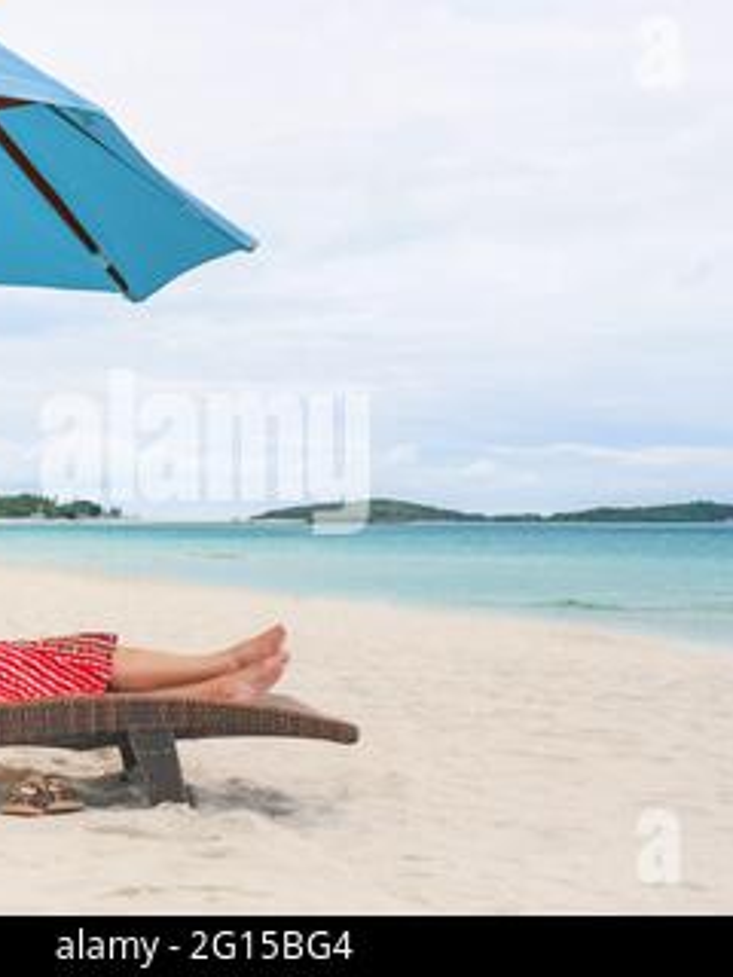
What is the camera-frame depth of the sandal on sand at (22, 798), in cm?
378.1
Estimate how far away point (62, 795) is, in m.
3.826
